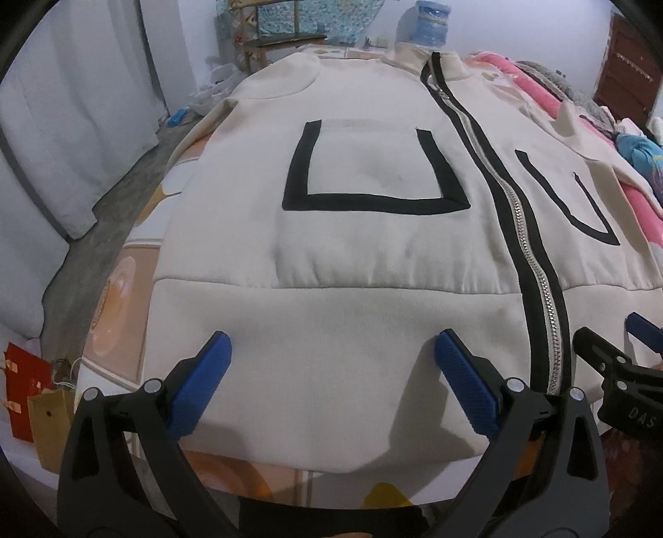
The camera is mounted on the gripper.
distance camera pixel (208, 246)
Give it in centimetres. 13.7 centimetres
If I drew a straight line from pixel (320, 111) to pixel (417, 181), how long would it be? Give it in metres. 0.131 metres
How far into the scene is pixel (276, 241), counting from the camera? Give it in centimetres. 14.0 centimetres
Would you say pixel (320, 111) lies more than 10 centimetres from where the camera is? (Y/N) Y
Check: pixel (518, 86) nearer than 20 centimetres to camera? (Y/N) N
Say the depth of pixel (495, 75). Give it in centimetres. 41.6 centimetres
